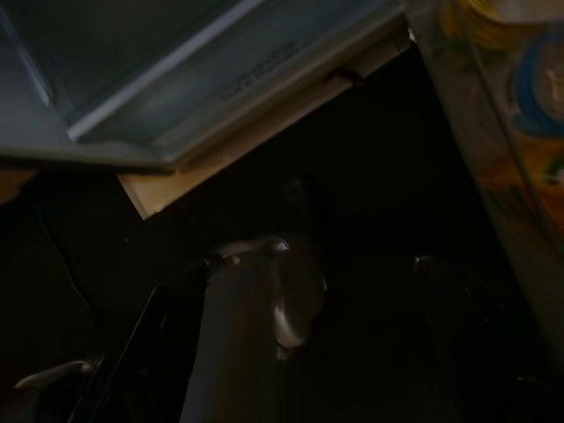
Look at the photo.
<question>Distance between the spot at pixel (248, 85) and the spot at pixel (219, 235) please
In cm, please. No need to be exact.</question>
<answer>About 30 cm.</answer>
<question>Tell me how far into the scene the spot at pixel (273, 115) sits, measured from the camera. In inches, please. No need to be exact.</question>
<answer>Roughly 26 in from the viewpoint.</answer>
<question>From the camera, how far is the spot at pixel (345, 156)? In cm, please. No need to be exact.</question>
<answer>It's 67 cm away.</answer>
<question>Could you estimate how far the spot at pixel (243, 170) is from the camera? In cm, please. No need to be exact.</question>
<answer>Somewhere near 70 cm.</answer>
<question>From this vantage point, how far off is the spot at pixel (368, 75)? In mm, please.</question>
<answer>About 649 mm from the camera.</answer>
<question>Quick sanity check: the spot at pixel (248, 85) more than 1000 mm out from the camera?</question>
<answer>No.</answer>
